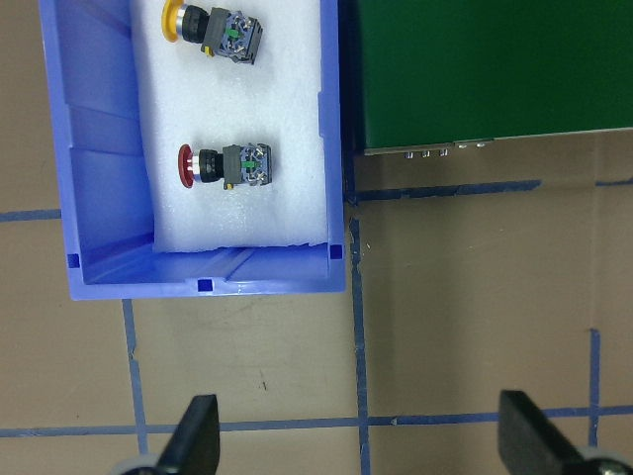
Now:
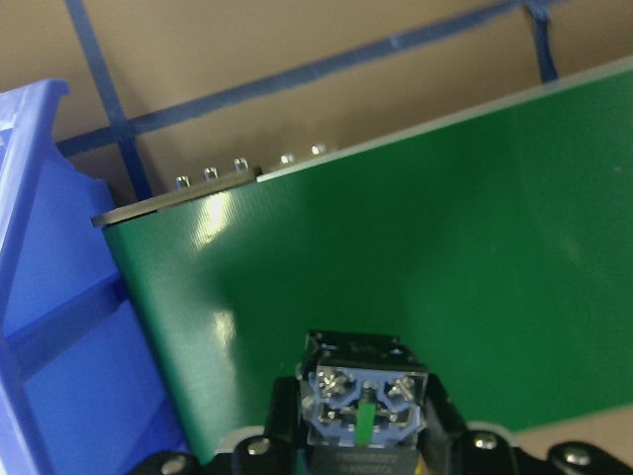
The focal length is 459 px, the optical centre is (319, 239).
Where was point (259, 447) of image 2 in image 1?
on the gripper
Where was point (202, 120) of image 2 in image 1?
out of view
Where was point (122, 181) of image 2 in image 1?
out of view
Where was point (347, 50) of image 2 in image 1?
out of view
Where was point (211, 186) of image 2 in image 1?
out of view
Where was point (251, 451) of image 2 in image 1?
on the gripper
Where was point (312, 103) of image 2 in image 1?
out of view
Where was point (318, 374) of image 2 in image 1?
moved
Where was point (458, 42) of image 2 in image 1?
out of view
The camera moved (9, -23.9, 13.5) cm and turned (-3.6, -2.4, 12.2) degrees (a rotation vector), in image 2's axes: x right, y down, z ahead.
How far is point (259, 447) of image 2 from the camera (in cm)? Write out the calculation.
In image 1: it moves with the camera, so can't triangulate
Depth by eye ≈ 10.9 cm
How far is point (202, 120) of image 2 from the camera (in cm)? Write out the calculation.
In image 1: out of view, so can't triangulate
Depth by eye ≈ 27.1 cm
